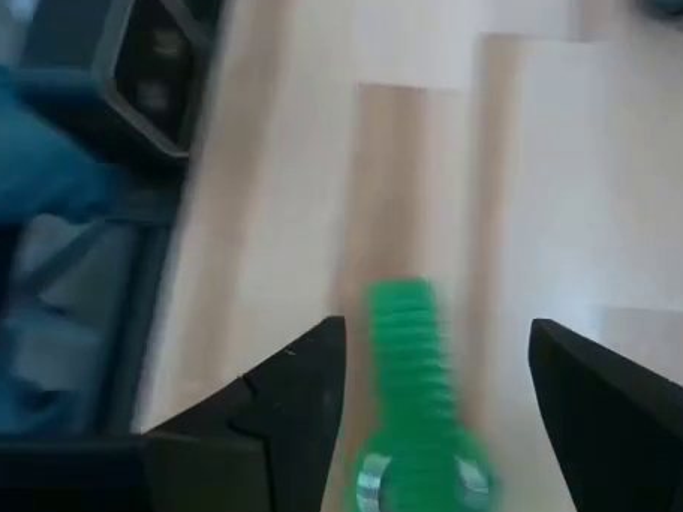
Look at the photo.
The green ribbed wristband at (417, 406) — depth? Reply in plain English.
Roughly 13.3cm.
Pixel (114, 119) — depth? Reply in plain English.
Roughly 14.2cm.
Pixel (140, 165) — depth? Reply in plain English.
Roughly 17.1cm.
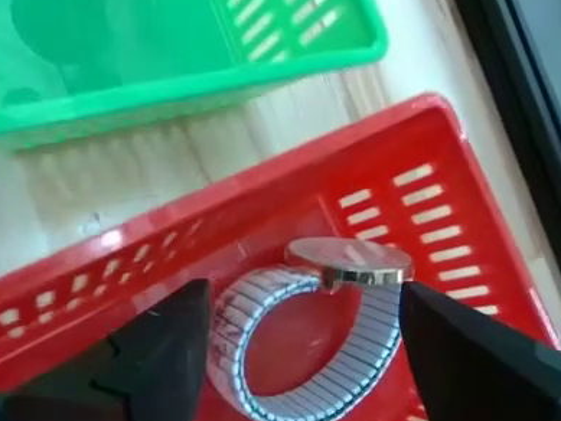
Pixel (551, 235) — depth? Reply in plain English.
Roughly 25.0cm.
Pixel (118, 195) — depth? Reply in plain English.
Roughly 14.4cm.
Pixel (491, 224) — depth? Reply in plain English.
Roughly 14.2cm.
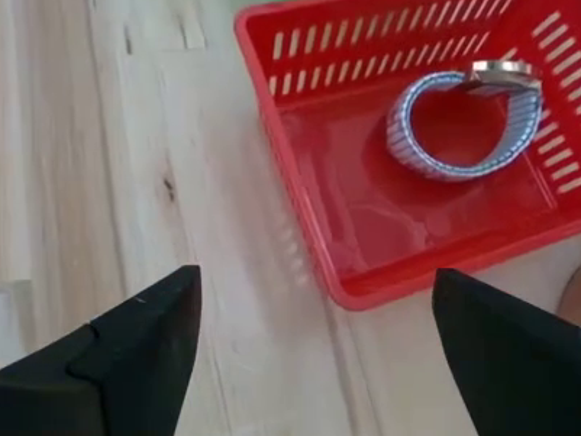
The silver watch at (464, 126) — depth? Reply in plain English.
Roughly 23.5cm.
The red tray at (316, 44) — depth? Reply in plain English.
Roughly 19.2cm.
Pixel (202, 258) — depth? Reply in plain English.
Roughly 19.7cm.
